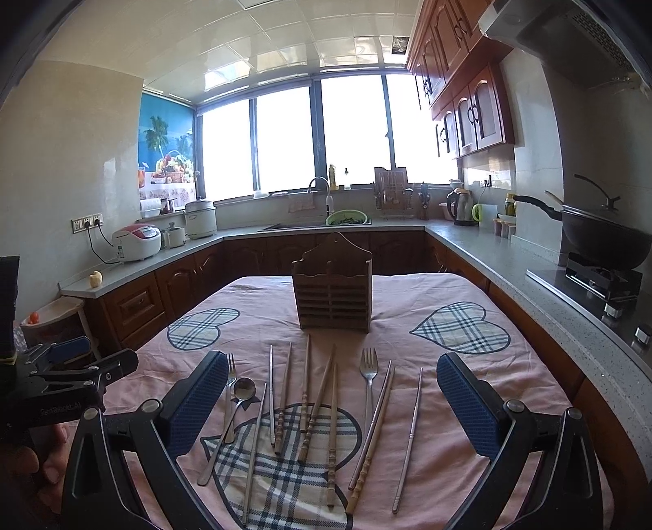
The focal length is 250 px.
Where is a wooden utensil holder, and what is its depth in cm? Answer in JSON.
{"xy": [333, 292], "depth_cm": 43.4}
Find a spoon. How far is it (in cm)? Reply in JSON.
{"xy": [243, 389], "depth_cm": 30.9}
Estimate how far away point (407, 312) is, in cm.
49.3
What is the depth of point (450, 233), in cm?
110.5
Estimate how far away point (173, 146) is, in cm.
164.0
